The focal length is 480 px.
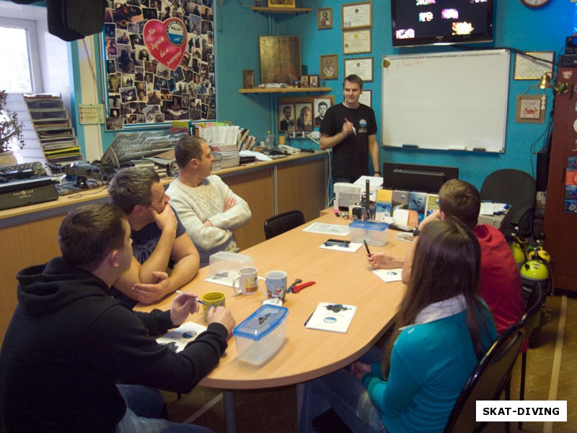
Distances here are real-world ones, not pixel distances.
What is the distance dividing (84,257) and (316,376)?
748 mm

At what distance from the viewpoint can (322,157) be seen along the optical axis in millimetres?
5406

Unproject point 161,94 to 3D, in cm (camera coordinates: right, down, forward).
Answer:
(-111, -107, 424)

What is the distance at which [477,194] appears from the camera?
7.00ft

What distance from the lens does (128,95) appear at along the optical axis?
394cm

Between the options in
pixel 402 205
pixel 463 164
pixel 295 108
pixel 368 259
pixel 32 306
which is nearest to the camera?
pixel 32 306

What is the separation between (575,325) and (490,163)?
170 centimetres

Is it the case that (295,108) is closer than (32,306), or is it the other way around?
(32,306)

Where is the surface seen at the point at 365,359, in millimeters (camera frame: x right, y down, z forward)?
(298, 555, 1868)

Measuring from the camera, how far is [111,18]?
3719 millimetres

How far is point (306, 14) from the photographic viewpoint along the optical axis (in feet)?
17.3

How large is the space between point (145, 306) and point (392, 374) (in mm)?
999

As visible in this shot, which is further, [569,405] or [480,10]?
[480,10]

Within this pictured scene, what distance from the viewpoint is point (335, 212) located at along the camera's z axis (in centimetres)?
332

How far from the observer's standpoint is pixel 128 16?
385 centimetres

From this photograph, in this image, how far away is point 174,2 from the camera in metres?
4.23

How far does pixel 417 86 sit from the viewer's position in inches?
185

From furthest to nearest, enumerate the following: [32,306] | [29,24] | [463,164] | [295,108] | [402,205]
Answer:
[295,108] → [463,164] → [29,24] → [402,205] → [32,306]

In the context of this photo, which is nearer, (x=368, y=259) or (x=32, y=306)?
(x=32, y=306)

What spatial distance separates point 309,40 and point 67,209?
343cm

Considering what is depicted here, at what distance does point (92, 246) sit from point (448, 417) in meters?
1.11

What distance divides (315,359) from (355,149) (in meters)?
3.47

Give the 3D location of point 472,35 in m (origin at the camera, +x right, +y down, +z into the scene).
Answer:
(1.61, -1.59, 4.22)
